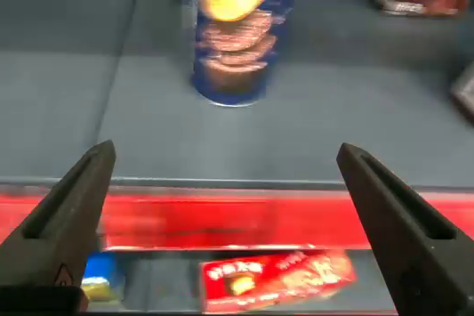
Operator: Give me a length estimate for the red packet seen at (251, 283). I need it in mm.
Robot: Around 244mm long.
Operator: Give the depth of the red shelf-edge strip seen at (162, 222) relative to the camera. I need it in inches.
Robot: It's 7.3in away.
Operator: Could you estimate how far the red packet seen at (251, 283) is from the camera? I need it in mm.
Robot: Depth: 448mm.
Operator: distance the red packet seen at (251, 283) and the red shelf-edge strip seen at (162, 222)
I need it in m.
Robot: Straight line: 0.316m.
